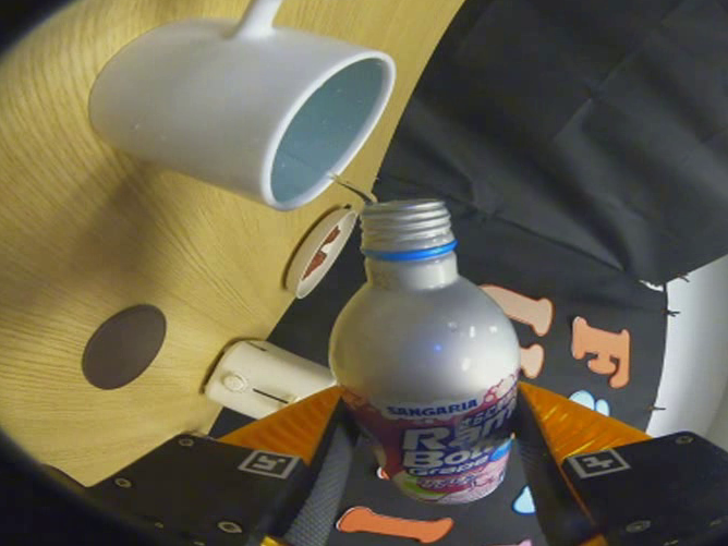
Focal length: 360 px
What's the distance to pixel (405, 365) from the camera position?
Close to 9.4 centimetres.
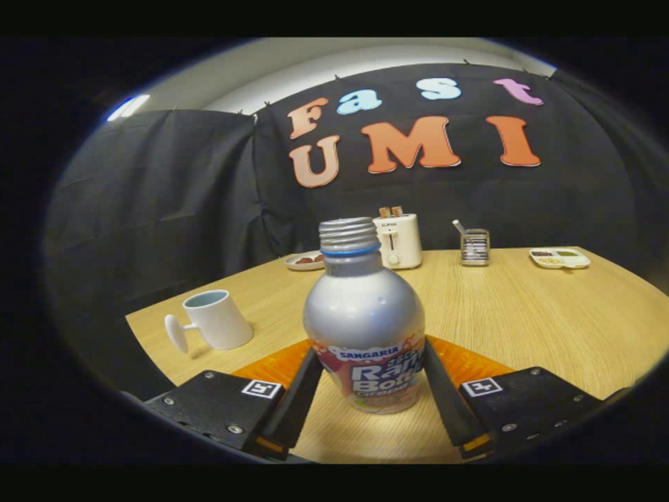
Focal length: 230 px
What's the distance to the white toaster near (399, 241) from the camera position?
Close to 54.9 centimetres.
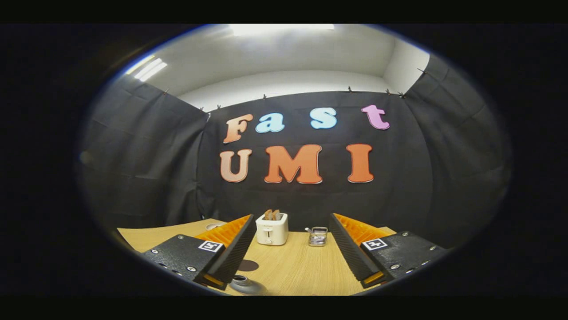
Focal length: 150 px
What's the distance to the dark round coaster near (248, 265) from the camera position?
Close to 38.1 centimetres.
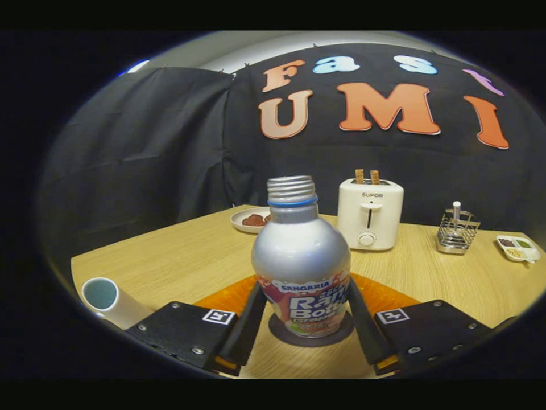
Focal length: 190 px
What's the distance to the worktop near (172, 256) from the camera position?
Close to 37.2 centimetres.
